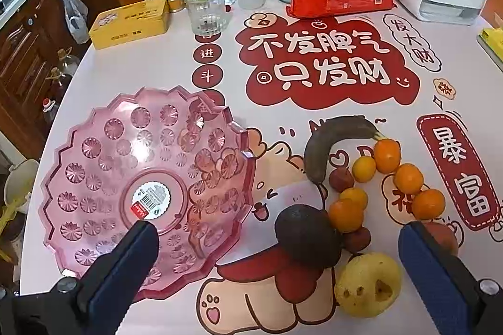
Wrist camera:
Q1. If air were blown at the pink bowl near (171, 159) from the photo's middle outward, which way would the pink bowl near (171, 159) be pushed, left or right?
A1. left

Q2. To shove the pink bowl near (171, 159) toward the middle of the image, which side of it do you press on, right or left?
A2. left

